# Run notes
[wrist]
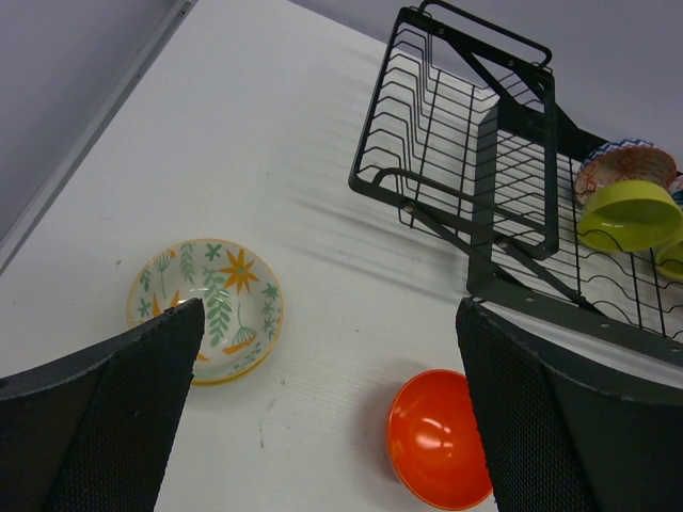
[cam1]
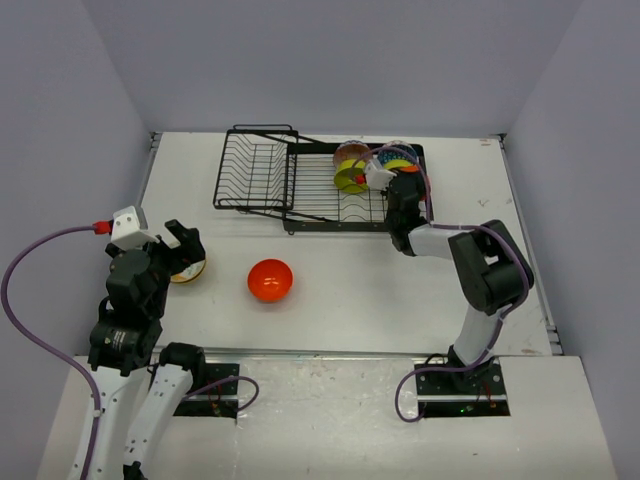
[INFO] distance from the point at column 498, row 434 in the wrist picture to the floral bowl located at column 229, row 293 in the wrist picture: 12.4 inches
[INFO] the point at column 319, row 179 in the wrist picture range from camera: 19.5 inches
